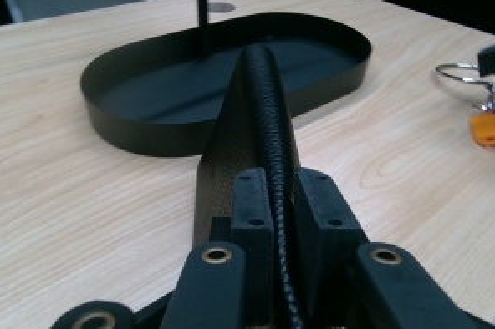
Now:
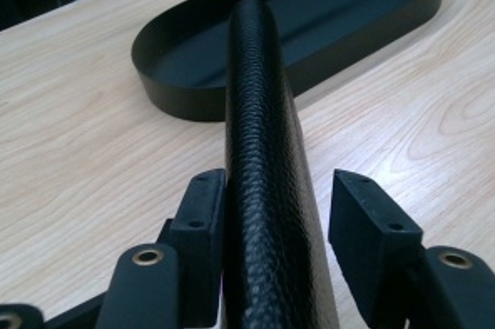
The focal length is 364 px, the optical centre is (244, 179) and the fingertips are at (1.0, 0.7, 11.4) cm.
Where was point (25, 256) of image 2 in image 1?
out of view
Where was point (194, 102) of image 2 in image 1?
[141, 136]
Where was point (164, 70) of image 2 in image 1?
[111, 103]
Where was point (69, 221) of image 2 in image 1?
out of view
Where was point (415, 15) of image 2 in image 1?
[341, 86]
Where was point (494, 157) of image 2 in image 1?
[401, 210]
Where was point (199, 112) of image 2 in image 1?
[145, 146]
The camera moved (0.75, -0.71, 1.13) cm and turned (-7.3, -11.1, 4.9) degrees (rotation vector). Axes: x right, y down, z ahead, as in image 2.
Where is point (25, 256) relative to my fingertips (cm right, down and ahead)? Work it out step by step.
Same point in image 1: out of view, so can't triangulate
Estimated depth: about 21.0 cm
Right of the camera = (x - centre x) * depth / focal length = (25 - 244) * 21.0 / 364 = -12.6 cm
Down from the camera = (y - centre y) * depth / focal length = (256 - 179) * 21.0 / 364 = 4.4 cm
Offset = (right, down, depth) - fingertips = (-12.6, 4.4, 21.0) - (1.0, 0.7, 11.4) = (-13.6, 3.7, 9.6) cm
Is that point where the fingertips would close? no
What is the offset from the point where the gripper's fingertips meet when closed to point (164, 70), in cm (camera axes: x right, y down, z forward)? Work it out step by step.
Same point in image 1: (111, 103)
Lens distortion: small, but the shift is too small to rely on once the turn is undone
Estimated depth: about 32.0 cm
Right of the camera = (x - centre x) * depth / focal length = (164 - 244) * 32.0 / 364 = -7.0 cm
Down from the camera = (y - centre y) * depth / focal length = (70 - 179) * 32.0 / 364 = -9.6 cm
Offset = (right, down, depth) - fingertips = (-7.0, -9.6, 32.0) - (1.0, 0.7, 11.4) = (-8.0, -10.3, 20.6) cm
Is that point where the fingertips would close? no
